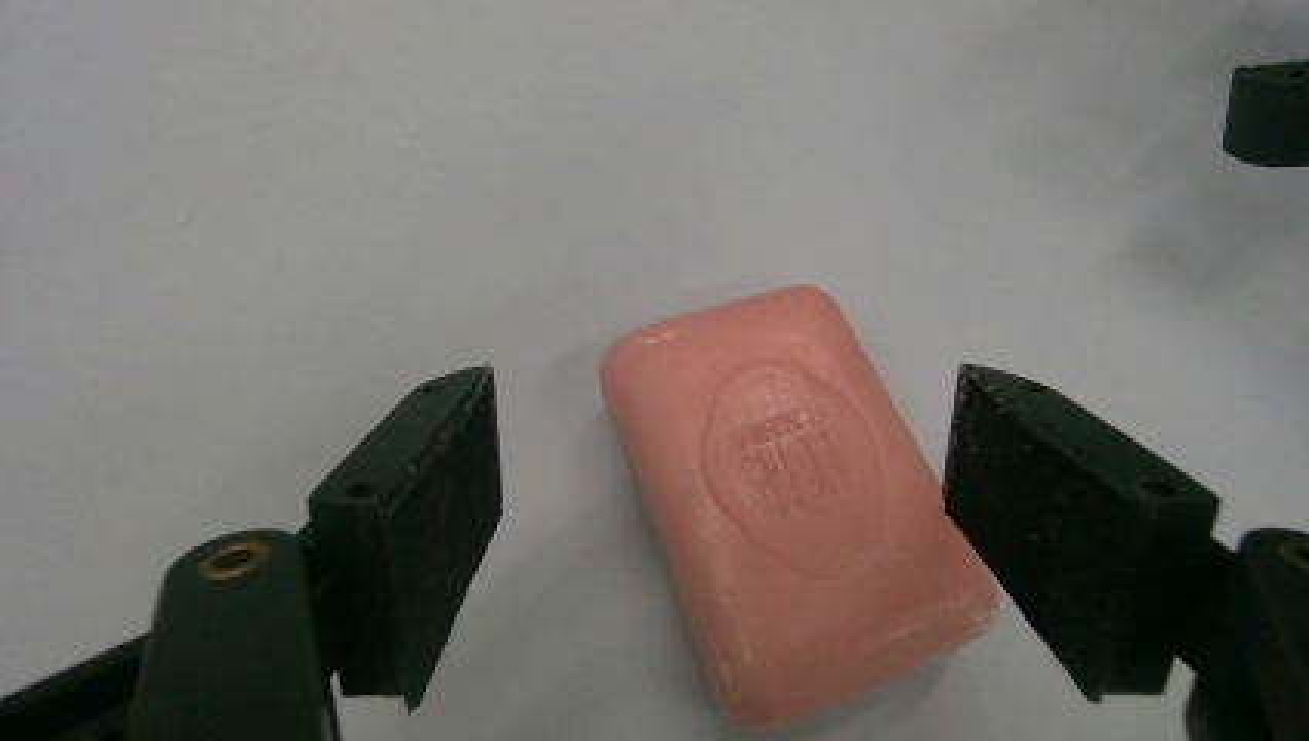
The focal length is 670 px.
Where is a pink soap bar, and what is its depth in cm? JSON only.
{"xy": [835, 578], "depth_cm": 11.3}
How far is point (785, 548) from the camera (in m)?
0.12
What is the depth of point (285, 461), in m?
0.15
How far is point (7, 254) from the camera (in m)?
0.17
